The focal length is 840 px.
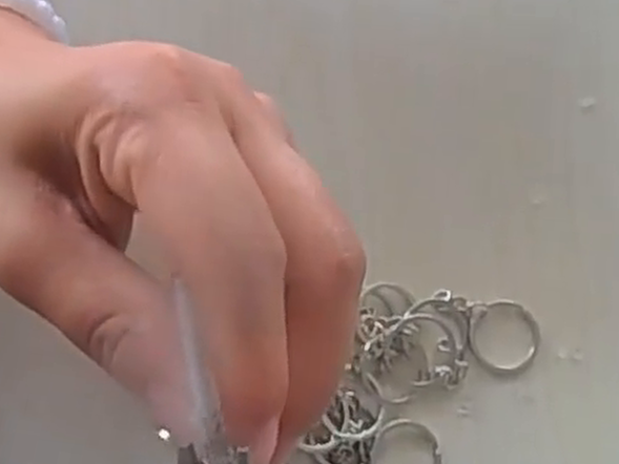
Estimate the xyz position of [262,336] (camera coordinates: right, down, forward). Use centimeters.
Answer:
(-0.8, 1.8, 14.4)

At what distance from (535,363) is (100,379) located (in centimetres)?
14.7

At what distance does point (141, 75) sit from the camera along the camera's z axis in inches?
6.21

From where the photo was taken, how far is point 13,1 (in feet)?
0.723

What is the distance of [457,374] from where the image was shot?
0.287 metres

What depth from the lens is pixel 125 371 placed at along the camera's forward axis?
0.159 m

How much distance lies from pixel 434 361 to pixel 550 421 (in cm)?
4.5

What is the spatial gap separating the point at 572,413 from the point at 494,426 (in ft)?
0.090

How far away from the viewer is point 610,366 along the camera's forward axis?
295 mm

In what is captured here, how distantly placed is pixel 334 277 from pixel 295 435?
3.2 centimetres

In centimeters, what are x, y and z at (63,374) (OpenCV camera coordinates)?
(-8.0, 4.6, 27.2)

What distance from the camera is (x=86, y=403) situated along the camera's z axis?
0.272 metres

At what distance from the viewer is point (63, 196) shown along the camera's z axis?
0.170m

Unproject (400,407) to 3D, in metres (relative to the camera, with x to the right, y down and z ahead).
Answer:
(0.030, 0.059, 0.283)

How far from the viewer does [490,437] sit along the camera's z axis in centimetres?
28.6

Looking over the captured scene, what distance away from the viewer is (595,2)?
1.070 feet
